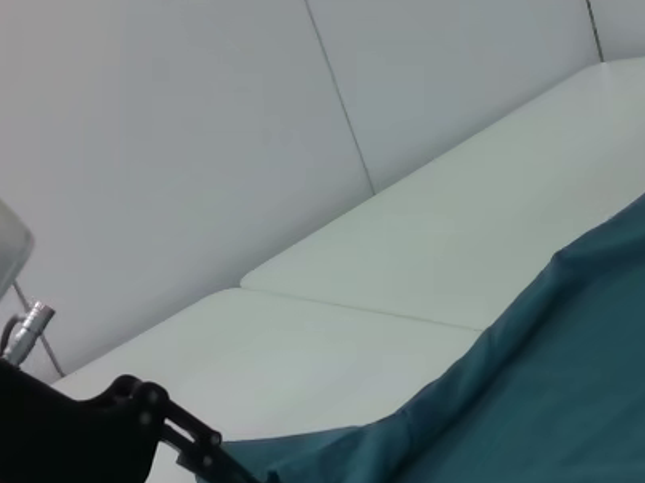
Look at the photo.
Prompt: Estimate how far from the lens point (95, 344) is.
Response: approximately 92.2 centimetres

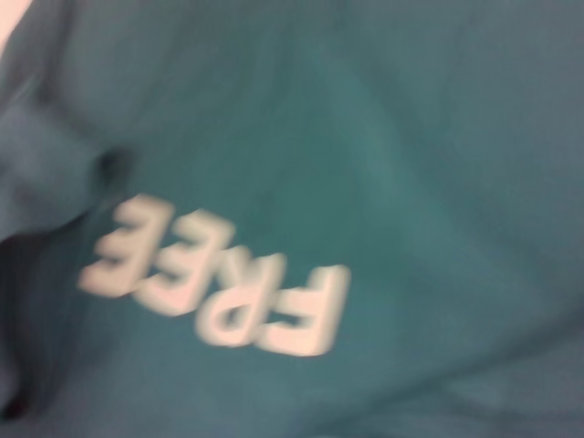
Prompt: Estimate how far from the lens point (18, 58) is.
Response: approximately 39.4 centimetres

